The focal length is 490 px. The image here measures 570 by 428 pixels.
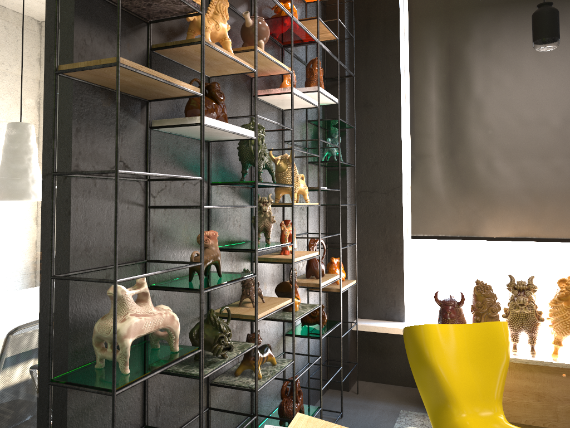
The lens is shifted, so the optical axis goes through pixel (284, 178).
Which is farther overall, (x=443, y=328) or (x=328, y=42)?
(x=328, y=42)

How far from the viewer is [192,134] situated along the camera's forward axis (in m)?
2.28

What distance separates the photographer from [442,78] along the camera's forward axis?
4378 millimetres

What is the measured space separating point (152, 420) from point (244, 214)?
1199mm

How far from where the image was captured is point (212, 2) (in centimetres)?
233

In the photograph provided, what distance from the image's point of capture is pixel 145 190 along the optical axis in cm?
206

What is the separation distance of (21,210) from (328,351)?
10.8 feet

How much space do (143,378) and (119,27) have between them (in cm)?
113

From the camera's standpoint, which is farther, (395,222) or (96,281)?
(395,222)

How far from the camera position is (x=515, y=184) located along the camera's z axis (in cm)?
408

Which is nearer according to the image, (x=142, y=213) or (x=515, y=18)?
(x=142, y=213)

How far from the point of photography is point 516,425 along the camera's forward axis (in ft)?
11.5

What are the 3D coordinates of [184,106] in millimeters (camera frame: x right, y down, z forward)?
(-478, -340, 2344)

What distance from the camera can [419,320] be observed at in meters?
4.45

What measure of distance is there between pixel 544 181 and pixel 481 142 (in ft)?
1.91

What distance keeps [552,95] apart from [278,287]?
9.13ft

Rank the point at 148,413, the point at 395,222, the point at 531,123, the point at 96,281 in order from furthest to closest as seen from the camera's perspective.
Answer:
the point at 395,222 > the point at 531,123 > the point at 148,413 > the point at 96,281

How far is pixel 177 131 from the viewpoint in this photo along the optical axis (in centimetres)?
221

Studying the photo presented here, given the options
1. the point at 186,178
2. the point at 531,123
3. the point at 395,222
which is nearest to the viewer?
the point at 186,178

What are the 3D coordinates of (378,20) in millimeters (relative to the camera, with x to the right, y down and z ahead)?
(875, -1467, 4595)

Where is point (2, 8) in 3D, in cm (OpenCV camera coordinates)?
(-88, -53, 154)

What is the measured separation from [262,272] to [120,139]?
4.87 ft

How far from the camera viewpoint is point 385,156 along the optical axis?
4512mm
